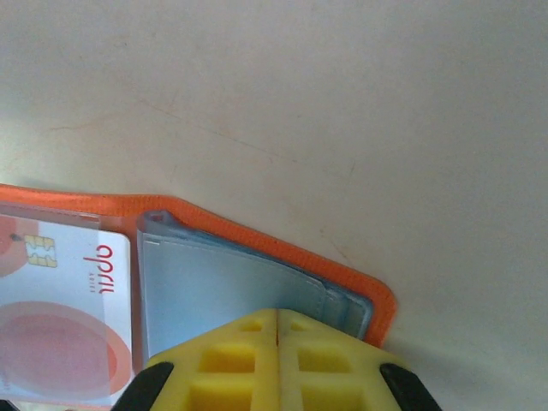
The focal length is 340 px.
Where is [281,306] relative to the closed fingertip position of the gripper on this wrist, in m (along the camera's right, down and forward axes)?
(0.001, -0.005, 0.000)

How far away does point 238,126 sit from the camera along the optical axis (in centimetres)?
8.5

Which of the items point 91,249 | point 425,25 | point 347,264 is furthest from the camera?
point 91,249

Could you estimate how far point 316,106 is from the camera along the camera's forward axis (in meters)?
0.074

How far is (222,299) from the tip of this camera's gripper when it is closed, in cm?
1.8

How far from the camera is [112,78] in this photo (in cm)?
9.9

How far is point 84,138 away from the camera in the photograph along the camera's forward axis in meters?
0.114

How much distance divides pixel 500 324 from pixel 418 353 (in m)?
0.021

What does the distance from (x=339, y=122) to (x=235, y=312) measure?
62 millimetres

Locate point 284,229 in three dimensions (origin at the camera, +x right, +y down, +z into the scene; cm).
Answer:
(0.3, 0.6, 8.9)

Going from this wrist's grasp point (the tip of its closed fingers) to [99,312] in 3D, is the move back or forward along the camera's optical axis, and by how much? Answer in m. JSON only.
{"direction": "forward", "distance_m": 0.019}

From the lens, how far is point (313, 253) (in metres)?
0.087

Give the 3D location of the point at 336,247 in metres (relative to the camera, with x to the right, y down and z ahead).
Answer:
(0.016, 0.010, 0.084)

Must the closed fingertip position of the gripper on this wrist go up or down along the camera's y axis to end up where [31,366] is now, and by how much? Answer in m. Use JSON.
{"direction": "down", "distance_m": 0.028}

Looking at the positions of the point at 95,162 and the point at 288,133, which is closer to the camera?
the point at 288,133

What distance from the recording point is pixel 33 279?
0.361ft

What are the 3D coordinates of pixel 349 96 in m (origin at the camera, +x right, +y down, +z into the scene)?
(0.016, -0.023, 0.070)

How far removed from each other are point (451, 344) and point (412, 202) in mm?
36

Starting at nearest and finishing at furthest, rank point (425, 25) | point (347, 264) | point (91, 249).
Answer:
point (425, 25) < point (347, 264) < point (91, 249)

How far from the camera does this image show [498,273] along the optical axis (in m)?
0.069

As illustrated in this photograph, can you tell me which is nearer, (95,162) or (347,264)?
(347,264)

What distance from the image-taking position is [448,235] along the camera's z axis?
71 mm

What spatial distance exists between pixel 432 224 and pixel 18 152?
155 mm

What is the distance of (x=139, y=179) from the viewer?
0.108m

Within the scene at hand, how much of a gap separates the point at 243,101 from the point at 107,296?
78 millimetres

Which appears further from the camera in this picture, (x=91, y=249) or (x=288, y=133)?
(x=91, y=249)

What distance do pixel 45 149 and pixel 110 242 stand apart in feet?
0.177
